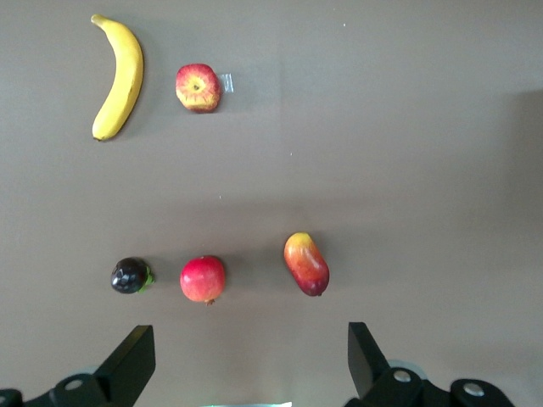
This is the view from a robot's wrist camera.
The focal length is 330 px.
**Along the gripper's axis, how far is the apple @ x=197, y=82 ahead of the jaws? Measure in cm. Number only.**
34.2

**Is the tool tip left of the apple @ x=197, y=82?**
no

